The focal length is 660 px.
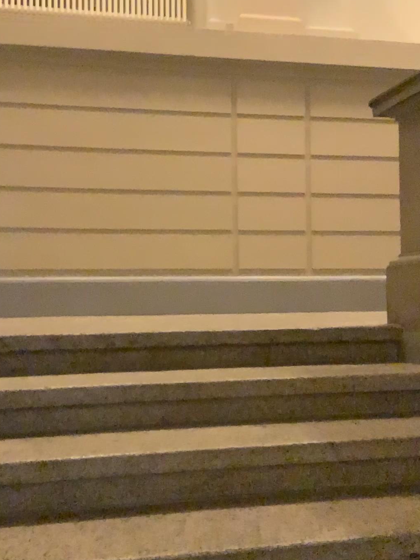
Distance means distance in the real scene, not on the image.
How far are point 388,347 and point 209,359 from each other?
757 mm

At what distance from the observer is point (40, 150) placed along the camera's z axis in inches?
187

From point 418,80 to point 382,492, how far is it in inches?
61.3

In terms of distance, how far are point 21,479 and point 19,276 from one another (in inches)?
121

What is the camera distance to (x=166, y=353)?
2.47 metres

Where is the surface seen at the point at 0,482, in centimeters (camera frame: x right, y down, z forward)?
(-57, 55, 176)

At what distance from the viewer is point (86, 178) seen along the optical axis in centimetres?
484

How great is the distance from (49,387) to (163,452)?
49 centimetres

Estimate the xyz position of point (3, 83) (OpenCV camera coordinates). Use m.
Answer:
(-1.50, -1.43, 4.72)

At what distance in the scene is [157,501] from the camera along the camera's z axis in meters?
1.84

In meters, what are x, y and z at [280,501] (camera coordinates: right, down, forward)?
(0.20, 0.64, 1.90)

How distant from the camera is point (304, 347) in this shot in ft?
8.69

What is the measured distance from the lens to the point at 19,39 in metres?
4.73

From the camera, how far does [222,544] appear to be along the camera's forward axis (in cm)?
158

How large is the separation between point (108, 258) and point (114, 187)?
53cm

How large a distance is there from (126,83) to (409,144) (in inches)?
114

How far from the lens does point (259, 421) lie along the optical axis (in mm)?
2186

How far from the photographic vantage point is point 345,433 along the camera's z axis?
79.0 inches
